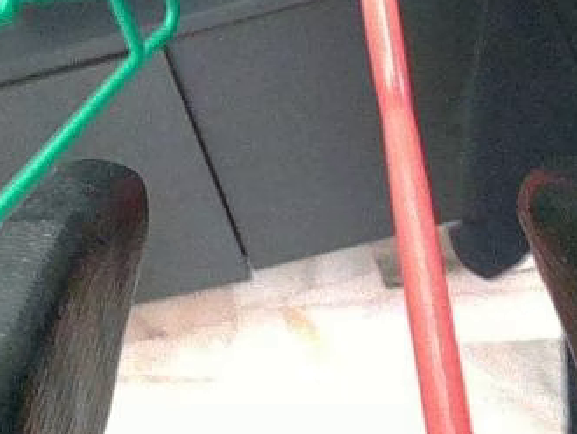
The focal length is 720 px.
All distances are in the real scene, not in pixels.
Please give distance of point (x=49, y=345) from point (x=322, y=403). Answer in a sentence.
I'd say 94.5cm.
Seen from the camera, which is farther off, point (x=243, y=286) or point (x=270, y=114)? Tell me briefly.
Point (x=243, y=286).
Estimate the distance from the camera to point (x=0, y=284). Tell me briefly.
About 6.7cm from the camera.
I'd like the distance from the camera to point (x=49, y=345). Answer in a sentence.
Its depth is about 6.4cm.
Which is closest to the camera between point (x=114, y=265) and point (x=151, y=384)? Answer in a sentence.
That would be point (x=114, y=265).
